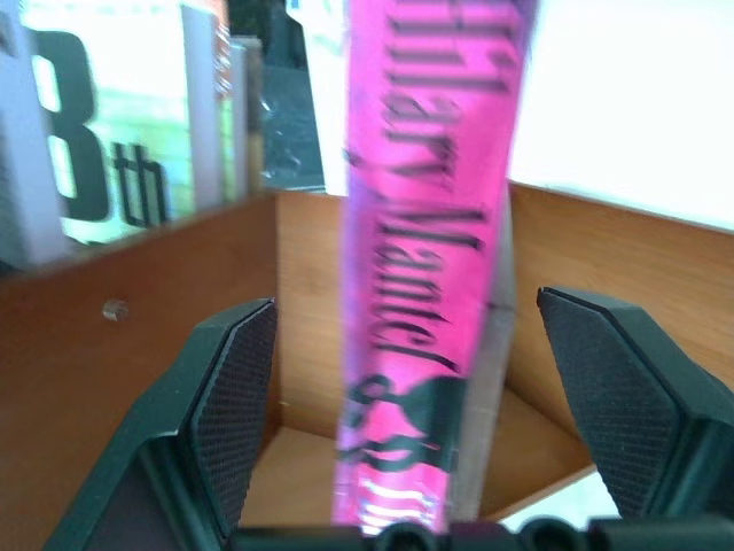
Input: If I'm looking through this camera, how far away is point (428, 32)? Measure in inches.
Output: 3.1 inches
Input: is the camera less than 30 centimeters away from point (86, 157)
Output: Yes
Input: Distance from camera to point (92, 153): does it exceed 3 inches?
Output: Yes
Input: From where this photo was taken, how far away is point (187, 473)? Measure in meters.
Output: 0.064 meters
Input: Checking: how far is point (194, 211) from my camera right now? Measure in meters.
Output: 0.200 meters
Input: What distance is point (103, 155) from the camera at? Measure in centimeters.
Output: 19.3 centimeters
